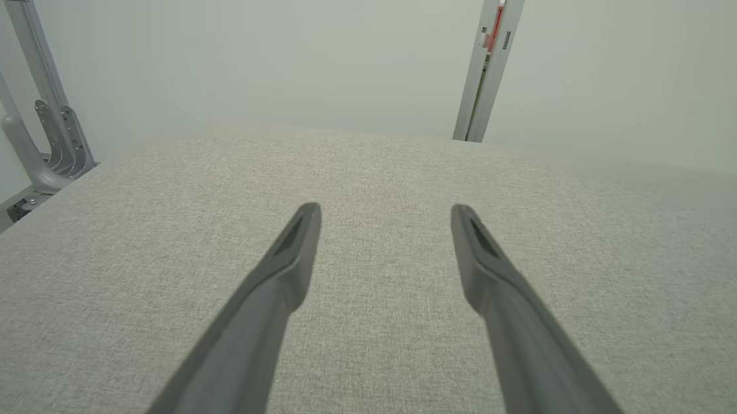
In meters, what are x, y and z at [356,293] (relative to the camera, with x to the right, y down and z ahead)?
(-0.008, 0.061, 0.230)

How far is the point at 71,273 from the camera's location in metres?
0.230

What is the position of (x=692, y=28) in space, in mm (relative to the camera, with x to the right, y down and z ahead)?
(686, -379, 617)

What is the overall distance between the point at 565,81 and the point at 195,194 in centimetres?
77.3

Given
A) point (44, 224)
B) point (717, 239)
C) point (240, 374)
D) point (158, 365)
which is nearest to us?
point (240, 374)

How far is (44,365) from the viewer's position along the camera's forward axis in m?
0.179

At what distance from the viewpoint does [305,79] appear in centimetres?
73.9

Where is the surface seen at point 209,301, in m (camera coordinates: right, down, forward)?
(-0.106, 0.063, 0.219)

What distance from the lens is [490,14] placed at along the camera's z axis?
2.088ft

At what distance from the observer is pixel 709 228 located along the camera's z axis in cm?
32.4

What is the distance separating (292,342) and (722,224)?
0.468 metres

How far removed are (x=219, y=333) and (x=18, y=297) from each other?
257mm

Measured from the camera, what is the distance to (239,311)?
0.070 m

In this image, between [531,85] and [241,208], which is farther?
[531,85]

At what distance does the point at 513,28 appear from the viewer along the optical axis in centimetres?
64.7

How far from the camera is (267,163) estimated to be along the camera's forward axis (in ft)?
1.203

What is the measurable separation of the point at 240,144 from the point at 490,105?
1.922 feet

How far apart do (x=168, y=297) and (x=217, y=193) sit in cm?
12.1

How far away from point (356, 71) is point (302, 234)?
0.704 metres

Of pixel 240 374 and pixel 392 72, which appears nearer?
pixel 240 374

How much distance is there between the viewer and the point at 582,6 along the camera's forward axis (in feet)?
2.015

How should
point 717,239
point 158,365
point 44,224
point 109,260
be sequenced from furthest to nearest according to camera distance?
point 717,239 > point 44,224 > point 109,260 > point 158,365

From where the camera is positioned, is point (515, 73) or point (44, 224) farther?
point (515, 73)
